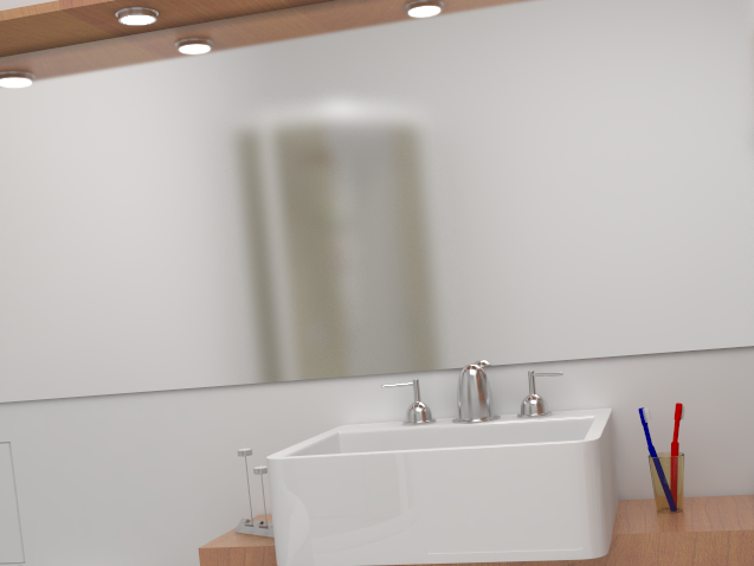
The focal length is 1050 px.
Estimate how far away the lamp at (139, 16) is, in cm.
242.9
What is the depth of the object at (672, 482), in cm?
226.0
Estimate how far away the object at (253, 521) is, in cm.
241.7
